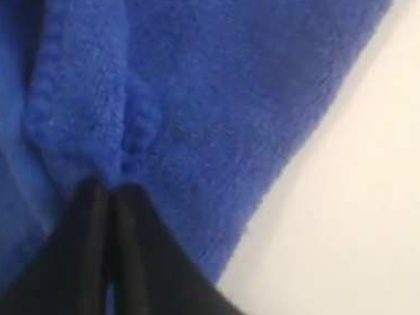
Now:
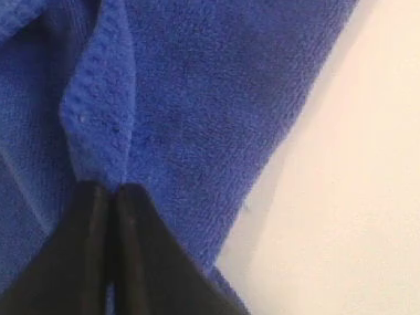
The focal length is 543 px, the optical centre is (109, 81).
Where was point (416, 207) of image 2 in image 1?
out of view
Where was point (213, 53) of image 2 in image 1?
[216, 31]
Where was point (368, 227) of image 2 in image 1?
[401, 266]
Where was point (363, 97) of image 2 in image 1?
[406, 99]
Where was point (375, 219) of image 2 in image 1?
[411, 256]
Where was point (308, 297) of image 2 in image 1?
out of view
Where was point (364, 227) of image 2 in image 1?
[396, 265]
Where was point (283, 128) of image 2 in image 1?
[304, 136]
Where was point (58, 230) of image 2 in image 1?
on the gripper
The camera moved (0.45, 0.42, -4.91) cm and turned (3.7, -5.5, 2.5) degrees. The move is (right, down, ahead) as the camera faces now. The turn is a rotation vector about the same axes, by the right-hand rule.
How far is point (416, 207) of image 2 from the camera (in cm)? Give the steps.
Same point in image 1: out of view, so can't triangulate
Depth by eye ≈ 17.0 cm
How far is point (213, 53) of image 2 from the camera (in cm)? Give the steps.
Same point in image 1: (216, 31)
Lens distortion: small
With the camera's turn undone = (216, 31) rotated by (-3.7, 5.5, -2.5) degrees = (269, 60)
Shift in x = 269 - 213 = 56 px
Pixels from centre = 269 - 109 = 160 px
Depth = (focal length × move right - pixels from centre × move ahead) / shift = (543 × 0.45 - 160 × (-4.91)) / 56 = (244.35 - (-785.6)) / 56 = 1029.95 / 56 = 18.4 cm
